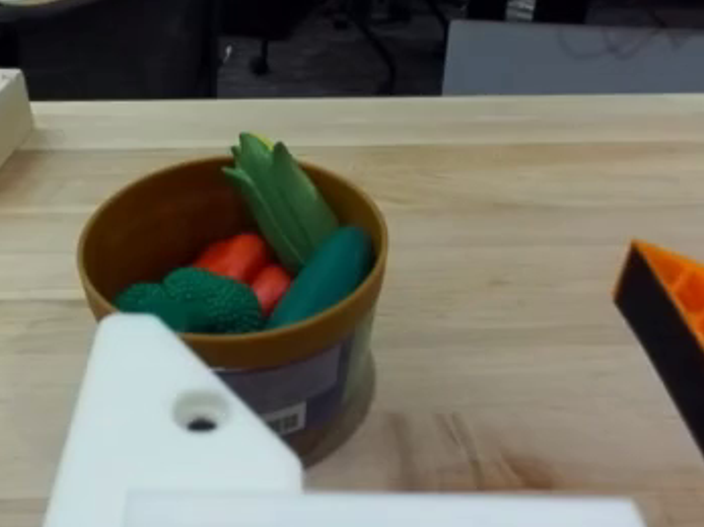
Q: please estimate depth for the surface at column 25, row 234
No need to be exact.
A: 48 cm.
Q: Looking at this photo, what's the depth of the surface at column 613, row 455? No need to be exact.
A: 37 cm.
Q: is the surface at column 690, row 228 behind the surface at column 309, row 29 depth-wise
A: No.
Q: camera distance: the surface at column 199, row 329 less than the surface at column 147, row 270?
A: Yes.
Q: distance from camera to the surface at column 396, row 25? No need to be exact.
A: 308 cm.
